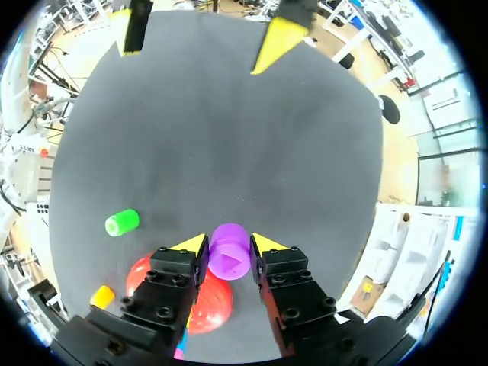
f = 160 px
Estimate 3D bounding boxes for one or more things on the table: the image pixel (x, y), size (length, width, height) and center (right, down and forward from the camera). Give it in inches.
1. green cylinder: [118, 224]; [1.0, 1.0, 2.1]; [-5.9, 2.0, 6.2] in

